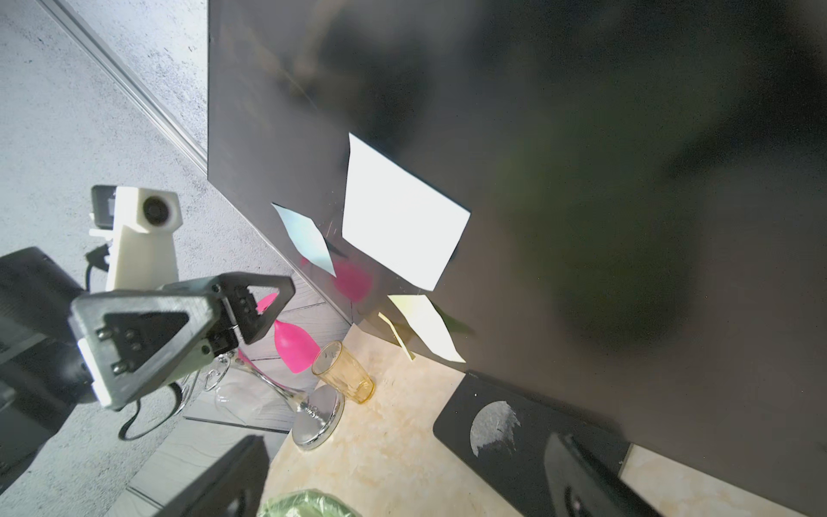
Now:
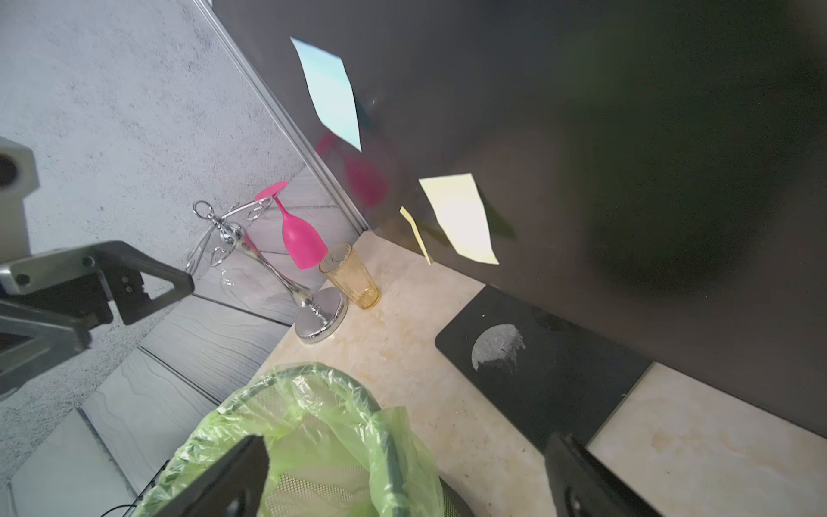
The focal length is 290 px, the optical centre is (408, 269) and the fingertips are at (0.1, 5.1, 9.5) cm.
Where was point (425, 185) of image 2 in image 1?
[393, 299]
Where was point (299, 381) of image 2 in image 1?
[292, 514]
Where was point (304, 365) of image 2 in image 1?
[296, 495]
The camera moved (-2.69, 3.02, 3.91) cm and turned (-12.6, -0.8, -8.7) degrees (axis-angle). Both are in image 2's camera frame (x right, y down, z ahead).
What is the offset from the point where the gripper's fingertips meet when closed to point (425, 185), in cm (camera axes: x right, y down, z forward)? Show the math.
In image 1: (393, 299)
Lens distortion: small, but non-square pixels can throw off triangulation
Estimated depth ≈ 26.5 cm
Right of the camera ≈ 1.5 cm
Down from the camera ≈ -7.3 cm
From the fingertips = (right, down, depth) − fingertips = (1.5, -7.3, 26.5) − (0.1, 5.1, 9.5) = (1.4, -12.4, 17.0) cm
Between the fingers? no
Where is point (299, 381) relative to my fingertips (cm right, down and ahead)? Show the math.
In image 1: (292, 514)
Lens distortion: small, but non-square pixels can throw off triangulation
Estimated depth ≈ 23.7 cm
Right of the camera ≈ -9.0 cm
Down from the camera ≈ 8.5 cm
From the fingertips = (right, down, depth) − fingertips = (-9.0, 8.5, 23.7) − (0.1, 5.1, 9.5) = (-9.1, 3.4, 14.2) cm
Between the fingers? no
